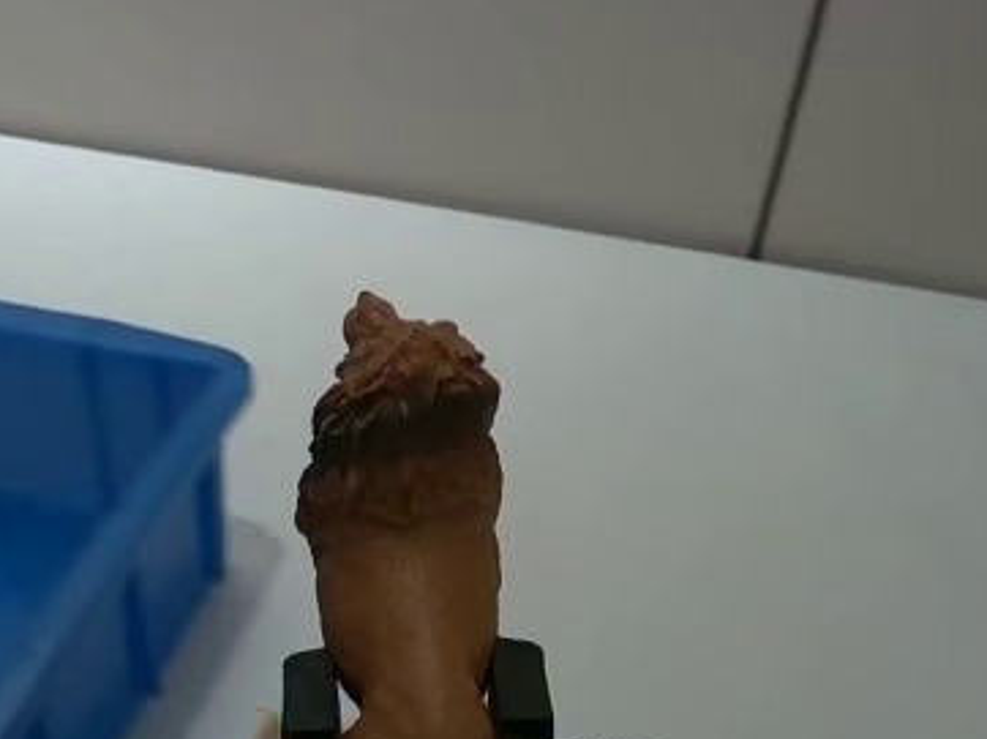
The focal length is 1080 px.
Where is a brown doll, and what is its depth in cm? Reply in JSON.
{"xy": [402, 530], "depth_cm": 16.4}
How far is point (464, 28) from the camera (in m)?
0.508
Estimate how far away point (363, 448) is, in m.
0.164
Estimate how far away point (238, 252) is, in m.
0.504
